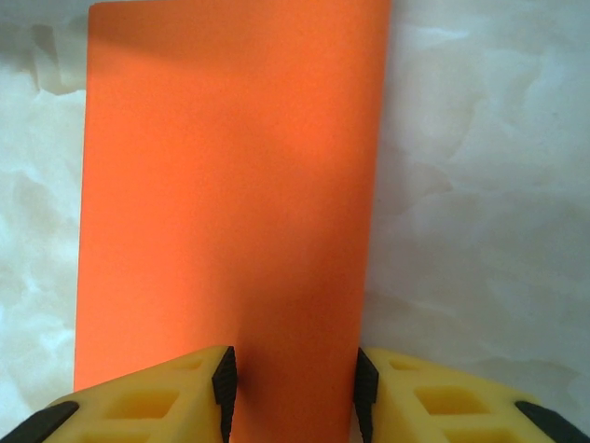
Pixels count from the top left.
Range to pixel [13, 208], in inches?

4.9in

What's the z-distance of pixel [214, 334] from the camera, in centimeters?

10.1cm

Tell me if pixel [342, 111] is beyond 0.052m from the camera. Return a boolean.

true

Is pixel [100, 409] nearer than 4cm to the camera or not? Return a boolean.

false

